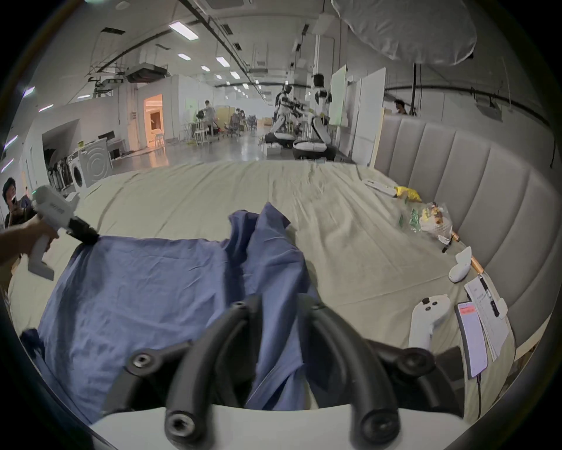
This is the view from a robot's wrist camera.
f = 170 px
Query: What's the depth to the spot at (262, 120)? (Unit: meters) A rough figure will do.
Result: Estimated at 5.49 meters.
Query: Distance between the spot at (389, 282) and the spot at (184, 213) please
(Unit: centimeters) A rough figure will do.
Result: My estimate is 48 centimeters.
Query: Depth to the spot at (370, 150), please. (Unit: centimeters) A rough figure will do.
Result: It's 220 centimeters away.
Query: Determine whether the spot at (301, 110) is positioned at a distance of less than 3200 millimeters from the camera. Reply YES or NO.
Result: YES
